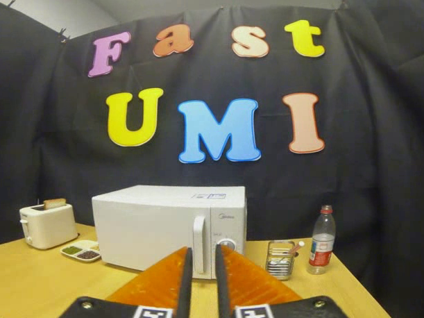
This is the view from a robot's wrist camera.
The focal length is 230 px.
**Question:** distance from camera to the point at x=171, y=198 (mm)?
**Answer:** 566 mm or so.

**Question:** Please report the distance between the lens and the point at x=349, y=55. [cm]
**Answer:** Around 87.2 cm.

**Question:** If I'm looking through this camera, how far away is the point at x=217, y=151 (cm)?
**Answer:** Roughly 94.7 cm.

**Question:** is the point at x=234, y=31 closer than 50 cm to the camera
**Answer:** no

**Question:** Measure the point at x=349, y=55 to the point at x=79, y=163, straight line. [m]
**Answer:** Around 1.499 m.

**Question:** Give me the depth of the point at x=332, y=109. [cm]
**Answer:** 89.7 cm from the camera.

